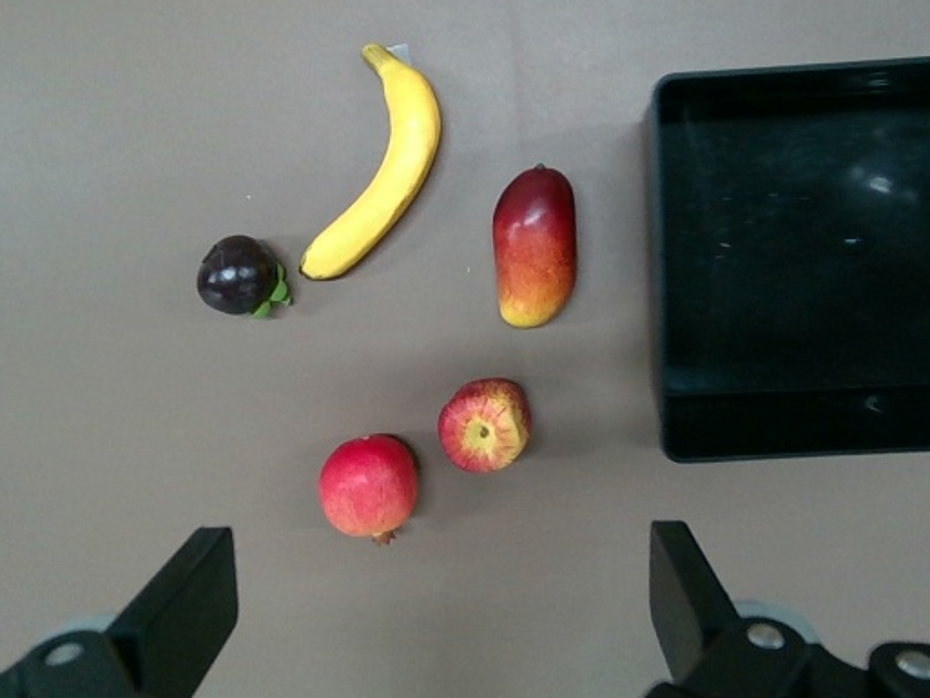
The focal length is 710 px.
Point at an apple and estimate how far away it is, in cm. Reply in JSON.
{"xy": [483, 421], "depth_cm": 52.4}
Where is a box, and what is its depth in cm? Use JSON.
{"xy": [858, 220], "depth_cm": 54.3}
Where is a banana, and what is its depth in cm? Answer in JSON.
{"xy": [359, 229], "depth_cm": 54.3}
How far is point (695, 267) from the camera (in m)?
0.557
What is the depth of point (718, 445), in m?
0.470
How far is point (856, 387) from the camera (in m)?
0.556
